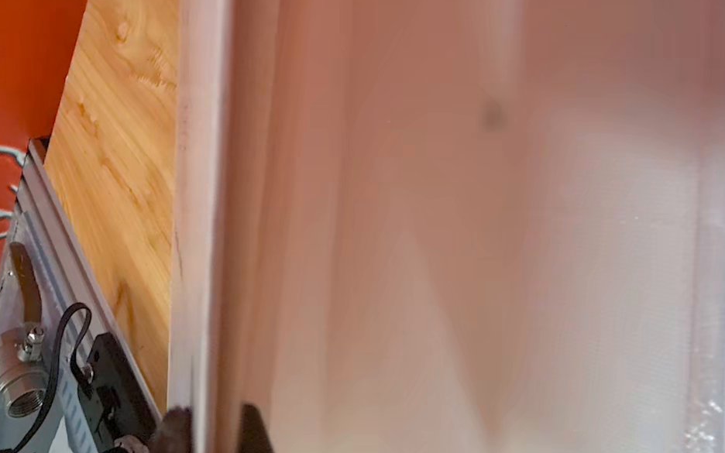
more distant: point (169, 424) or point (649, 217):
point (649, 217)
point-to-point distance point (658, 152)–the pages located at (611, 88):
0.021 m
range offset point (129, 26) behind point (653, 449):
0.136 m
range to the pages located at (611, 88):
0.177 m
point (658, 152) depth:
0.173 m
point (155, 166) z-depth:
0.317 m
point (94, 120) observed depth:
0.362 m
